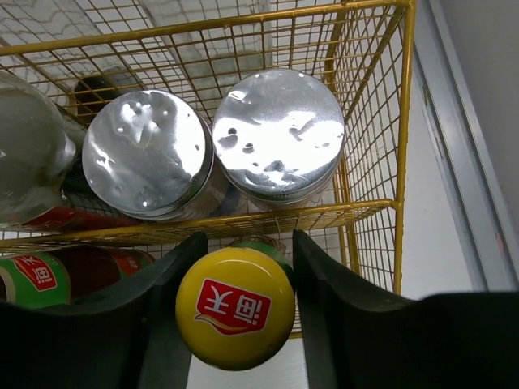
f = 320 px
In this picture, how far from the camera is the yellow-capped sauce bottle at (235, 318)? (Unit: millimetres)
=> 88
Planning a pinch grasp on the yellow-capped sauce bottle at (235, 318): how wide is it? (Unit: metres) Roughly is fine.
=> 0.03
